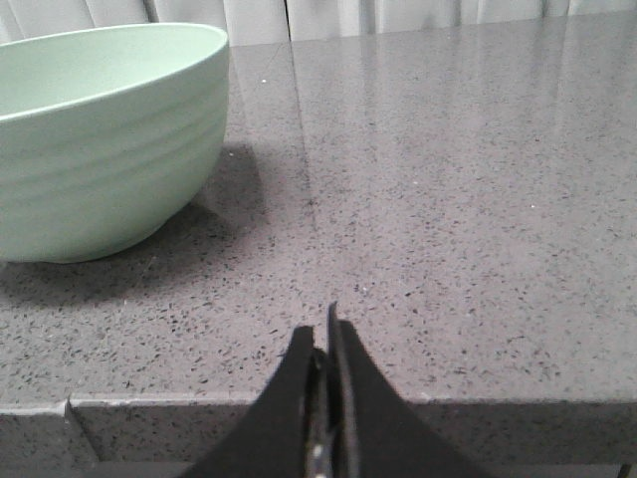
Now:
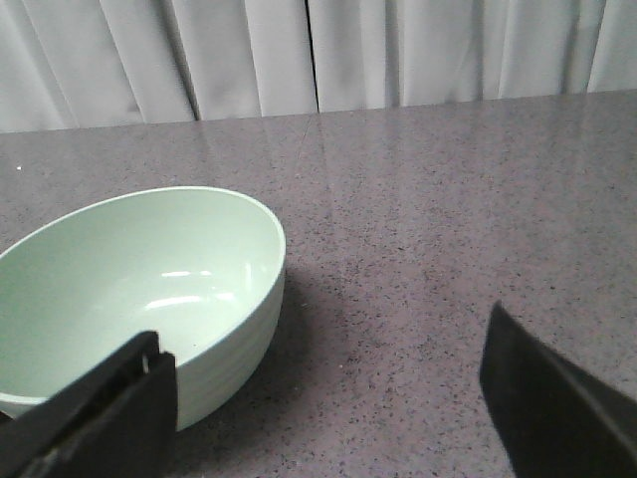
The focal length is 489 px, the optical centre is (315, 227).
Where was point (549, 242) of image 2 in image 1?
[533, 112]
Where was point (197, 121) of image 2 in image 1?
hidden
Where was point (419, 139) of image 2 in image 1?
[395, 53]
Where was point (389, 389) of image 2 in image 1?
[353, 223]
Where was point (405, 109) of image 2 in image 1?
[381, 34]
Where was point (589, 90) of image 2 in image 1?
[570, 13]
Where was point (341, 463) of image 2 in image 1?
[293, 281]
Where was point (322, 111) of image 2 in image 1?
[295, 39]
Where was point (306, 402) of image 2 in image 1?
[256, 237]
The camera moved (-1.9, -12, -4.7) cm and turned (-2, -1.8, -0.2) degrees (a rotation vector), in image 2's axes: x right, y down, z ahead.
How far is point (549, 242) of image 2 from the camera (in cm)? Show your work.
In image 1: (533, 112)
Lens distortion: small
With the camera's turn undone = (533, 112) rotated by (2, 1.8, 0.2) degrees = (554, 93)
Disparity in y = 93 − 242 = -149 px
Pixels from centre = 93 − 227 = -134 px
Depth = (focal length × move down − pixels from centre × move ahead) ÷ disparity = (489 × (-12) − (-134) × (-4.7)) ÷ (-149) = (-5868 − 629.8) ÷ (-149) = -6497.8 ÷ (-149) = 43.6 cm
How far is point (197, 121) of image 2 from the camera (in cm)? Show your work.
In image 1: hidden, so can't triangulate
Depth ≈ 78.8 cm
